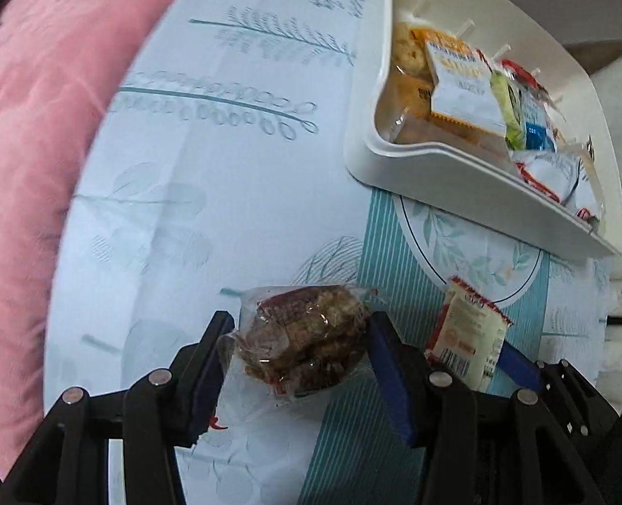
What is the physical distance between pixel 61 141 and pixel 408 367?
1.448ft

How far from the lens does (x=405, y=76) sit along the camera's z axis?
0.197 m

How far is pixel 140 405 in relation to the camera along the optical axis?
0.201ft

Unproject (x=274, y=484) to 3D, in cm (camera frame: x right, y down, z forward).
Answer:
(-2.4, 16.8, 17.6)

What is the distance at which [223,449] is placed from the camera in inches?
6.78

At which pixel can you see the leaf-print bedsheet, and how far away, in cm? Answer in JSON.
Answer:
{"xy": [208, 182], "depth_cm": 19.1}

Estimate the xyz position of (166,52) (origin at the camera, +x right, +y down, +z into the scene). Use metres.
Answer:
(-0.117, -0.163, 0.192)

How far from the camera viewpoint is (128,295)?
0.170 metres

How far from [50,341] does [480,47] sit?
51.1 centimetres

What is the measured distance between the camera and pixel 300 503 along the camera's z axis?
17.9 cm

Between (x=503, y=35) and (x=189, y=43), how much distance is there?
1.116ft

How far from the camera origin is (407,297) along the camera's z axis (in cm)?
21.6

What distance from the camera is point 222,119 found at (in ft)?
0.649

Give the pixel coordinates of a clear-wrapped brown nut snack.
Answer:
[308, 343]

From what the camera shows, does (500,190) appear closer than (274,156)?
Yes

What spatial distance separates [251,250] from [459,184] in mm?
137

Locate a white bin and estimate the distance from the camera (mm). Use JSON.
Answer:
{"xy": [443, 167], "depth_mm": 153}

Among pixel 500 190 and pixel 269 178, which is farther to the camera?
pixel 269 178

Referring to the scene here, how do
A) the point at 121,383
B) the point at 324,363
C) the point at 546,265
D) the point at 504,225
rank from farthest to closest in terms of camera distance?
the point at 546,265, the point at 504,225, the point at 121,383, the point at 324,363

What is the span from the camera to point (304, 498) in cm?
18.0
